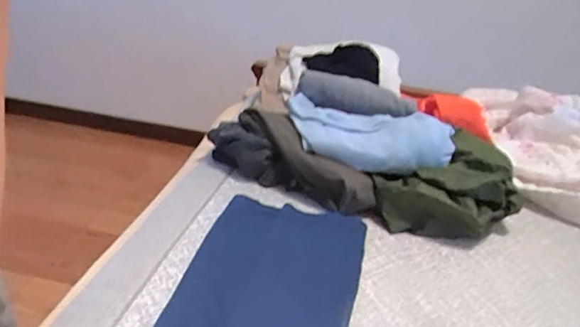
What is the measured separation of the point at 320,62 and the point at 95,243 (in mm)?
979

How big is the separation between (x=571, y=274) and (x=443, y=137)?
27.0 centimetres

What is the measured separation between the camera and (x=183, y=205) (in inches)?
28.72

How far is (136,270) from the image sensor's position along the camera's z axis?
56.9cm

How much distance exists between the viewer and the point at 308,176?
0.75 m

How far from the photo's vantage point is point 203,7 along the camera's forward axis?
173.8 centimetres

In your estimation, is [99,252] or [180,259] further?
[99,252]

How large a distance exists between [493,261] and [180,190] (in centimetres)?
46.8

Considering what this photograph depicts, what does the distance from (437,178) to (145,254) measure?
420mm

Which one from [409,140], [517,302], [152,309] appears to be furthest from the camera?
[409,140]

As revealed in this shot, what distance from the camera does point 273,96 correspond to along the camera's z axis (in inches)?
40.71

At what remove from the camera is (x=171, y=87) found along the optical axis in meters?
1.75

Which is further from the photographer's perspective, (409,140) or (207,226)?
(409,140)

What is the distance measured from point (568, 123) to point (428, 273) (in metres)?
0.53

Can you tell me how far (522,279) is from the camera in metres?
0.64

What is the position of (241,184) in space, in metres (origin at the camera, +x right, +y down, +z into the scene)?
(-0.078, 0.034, 0.791)

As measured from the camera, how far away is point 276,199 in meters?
0.75

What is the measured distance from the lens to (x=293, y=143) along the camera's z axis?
0.77m

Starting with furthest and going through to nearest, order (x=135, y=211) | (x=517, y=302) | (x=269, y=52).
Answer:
(x=135, y=211)
(x=269, y=52)
(x=517, y=302)

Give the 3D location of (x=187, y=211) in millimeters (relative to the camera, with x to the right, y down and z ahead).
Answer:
(-149, 70, 715)

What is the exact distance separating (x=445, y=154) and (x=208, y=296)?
43.8 centimetres

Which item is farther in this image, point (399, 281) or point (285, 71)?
point (285, 71)

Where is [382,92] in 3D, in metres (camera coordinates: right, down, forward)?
(0.167, -0.128, 0.888)
